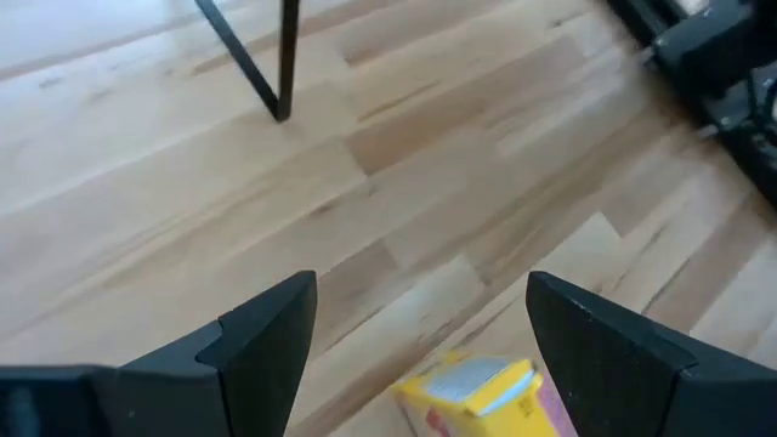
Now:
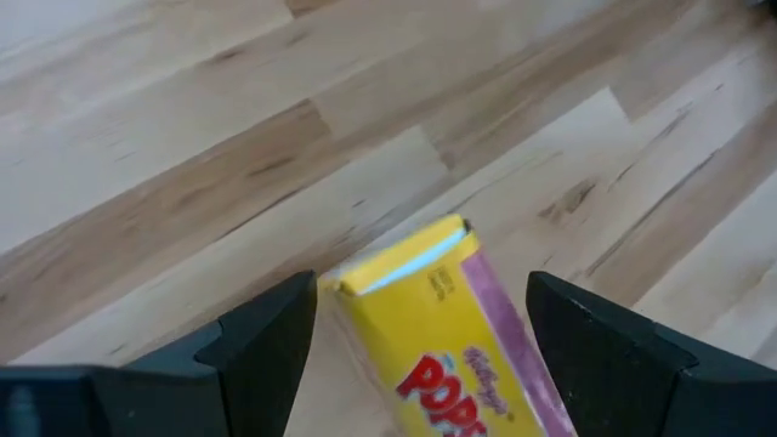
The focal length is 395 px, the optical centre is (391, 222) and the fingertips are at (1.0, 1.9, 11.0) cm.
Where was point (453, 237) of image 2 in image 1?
[527, 376]
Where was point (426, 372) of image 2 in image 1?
out of view
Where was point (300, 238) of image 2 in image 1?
[383, 347]
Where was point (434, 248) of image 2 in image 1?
[516, 384]
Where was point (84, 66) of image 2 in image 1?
[224, 226]
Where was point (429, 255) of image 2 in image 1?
[514, 389]
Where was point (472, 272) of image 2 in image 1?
[542, 398]
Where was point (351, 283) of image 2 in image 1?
[471, 409]
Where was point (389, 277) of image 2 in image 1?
[493, 404]
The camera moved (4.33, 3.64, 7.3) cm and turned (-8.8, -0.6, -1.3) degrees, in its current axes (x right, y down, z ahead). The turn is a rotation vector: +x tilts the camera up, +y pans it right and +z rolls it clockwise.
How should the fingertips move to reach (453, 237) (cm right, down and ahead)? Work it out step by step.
Same point in image 1: (527, 376)
Lens distortion: small
Corrected for the turn = (527, 376) rotated by (8.8, 0.6, 1.3) degrees = (523, 313)
Parallax in y = 313 - 237 = 76 px
Pixels from centre = 313 - 222 = 91 px
Depth = (focal length * move down - pixels from centre * move ahead) / parallax = (395 * 3.64 - 91 * 7.3) / 76 = (1437.8 - 664.3) / 76 = 773.5 / 76 = 10.2 cm
Right of the camera = (x - centre x) * depth / focal length = (453 - 391) * 10.2 / 395 = 1.6 cm
Down from the camera = (y - centre y) * depth / focal length = (237 - 222) * 10.2 / 395 = 0.4 cm
From the fingertips = (right, down, depth) - fingertips = (1.6, 0.4, 10.2) - (1.0, 1.9, 11.0) = (0.6, -1.5, -0.8) cm
Between the fingers? maybe
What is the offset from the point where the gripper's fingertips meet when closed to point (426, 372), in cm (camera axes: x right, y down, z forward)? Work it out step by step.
Same point in image 1: out of view, so can't triangulate
Estimated depth ~ 9.3 cm
Right of the camera = (x - centre x) * depth / focal length = (426 - 391) * 9.3 / 395 = 0.8 cm
Down from the camera = (y - centre y) * depth / focal length = (372 - 222) * 9.3 / 395 = 3.5 cm
From the fingertips = (right, down, depth) - fingertips = (0.8, 3.5, 9.3) - (1.0, 1.9, 11.0) = (-0.2, 1.6, -1.7) cm
Between the fingers? maybe
